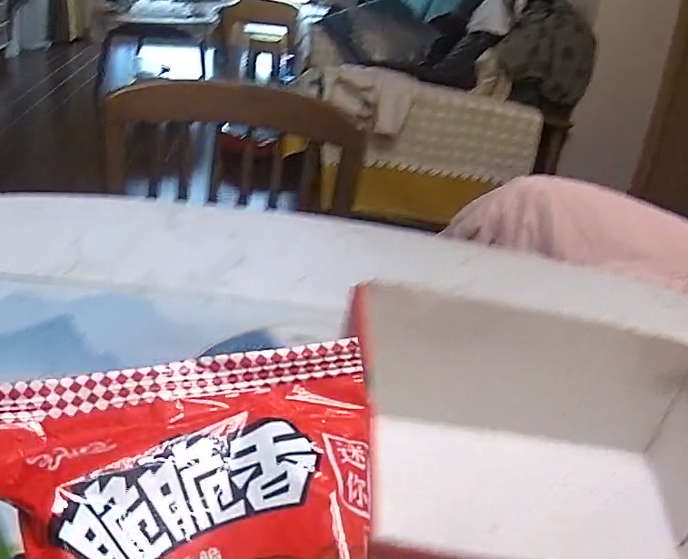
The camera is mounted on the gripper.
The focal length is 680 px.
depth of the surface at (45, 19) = 423.2 cm
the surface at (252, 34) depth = 440.7 cm
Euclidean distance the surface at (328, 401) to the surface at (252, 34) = 463.1 cm
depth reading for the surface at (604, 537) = 42.5 cm
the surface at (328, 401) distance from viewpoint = 13.9 cm
